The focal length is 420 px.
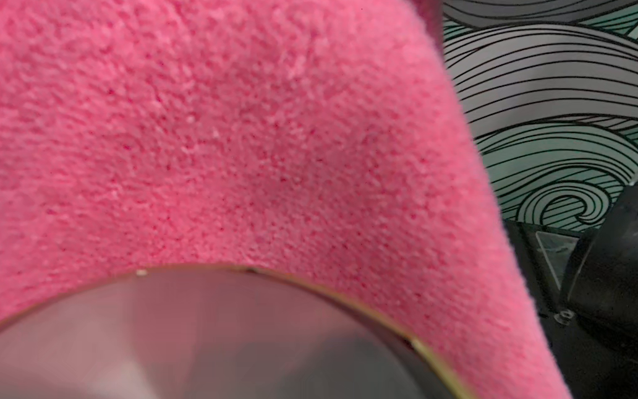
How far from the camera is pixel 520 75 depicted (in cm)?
56.5

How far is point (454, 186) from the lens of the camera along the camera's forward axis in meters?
0.082

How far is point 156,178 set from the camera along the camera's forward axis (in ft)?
0.242

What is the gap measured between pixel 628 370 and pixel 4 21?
0.361 m

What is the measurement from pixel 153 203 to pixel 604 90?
24.08 inches

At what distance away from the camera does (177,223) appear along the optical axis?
0.260 feet

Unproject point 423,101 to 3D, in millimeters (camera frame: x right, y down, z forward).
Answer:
(17, -16, 77)

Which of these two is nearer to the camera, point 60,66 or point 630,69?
point 60,66

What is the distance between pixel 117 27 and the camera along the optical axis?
6.2 centimetres

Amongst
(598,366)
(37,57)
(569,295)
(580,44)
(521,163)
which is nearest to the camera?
(37,57)

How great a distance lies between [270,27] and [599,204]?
659 mm

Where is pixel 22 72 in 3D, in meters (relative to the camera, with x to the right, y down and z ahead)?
(-0.046, -0.019, 0.059)

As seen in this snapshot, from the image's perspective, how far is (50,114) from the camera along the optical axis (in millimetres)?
62

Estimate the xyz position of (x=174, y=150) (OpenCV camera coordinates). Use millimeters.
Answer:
(-26, -8, 73)

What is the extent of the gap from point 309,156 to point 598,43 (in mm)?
575

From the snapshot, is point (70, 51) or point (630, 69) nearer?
point (70, 51)

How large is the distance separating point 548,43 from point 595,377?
377mm

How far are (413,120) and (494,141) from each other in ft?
1.848

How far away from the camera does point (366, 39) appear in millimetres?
72

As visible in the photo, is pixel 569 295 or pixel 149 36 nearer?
pixel 149 36

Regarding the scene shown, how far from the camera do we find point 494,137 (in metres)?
0.597

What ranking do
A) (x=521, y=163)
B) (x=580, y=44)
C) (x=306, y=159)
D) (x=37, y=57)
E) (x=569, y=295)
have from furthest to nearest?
(x=521, y=163), (x=580, y=44), (x=569, y=295), (x=306, y=159), (x=37, y=57)

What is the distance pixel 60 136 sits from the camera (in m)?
0.064
